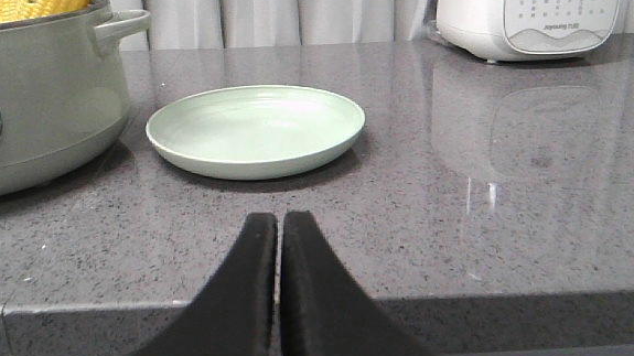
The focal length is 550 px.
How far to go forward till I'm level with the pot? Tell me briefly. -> I'd say 27.0 cm.
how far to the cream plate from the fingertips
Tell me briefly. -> Around 39.9 cm, I'd say.
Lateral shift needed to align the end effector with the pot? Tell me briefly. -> 17.7 cm to the left, more or less.
